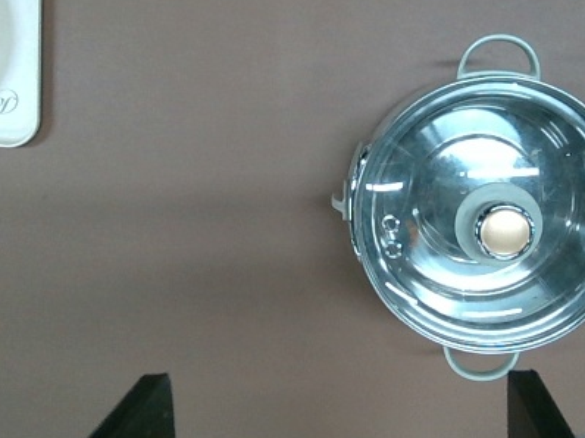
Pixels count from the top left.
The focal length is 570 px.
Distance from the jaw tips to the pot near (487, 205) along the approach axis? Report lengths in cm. 28.3 cm in the pointing direction.
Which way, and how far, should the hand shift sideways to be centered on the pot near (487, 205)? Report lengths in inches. Maybe 3.9 in right.
